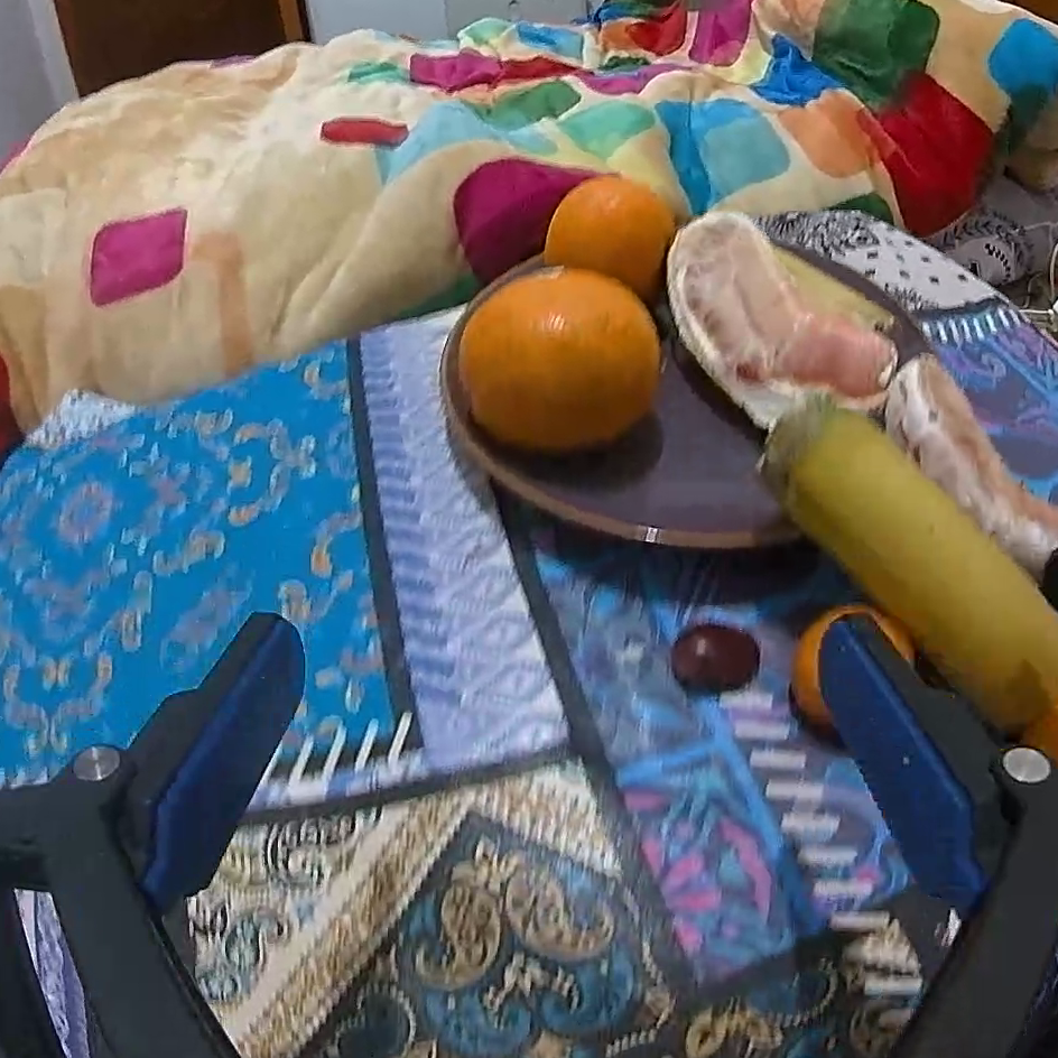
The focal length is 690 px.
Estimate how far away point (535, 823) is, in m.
0.155
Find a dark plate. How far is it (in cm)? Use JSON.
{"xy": [681, 484], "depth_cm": 22.6}
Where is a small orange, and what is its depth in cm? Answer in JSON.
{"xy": [613, 226], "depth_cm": 26.4}
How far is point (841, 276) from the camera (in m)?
0.294
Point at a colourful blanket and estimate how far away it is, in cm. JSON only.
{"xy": [202, 222], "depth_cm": 47.3}
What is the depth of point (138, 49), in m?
1.894
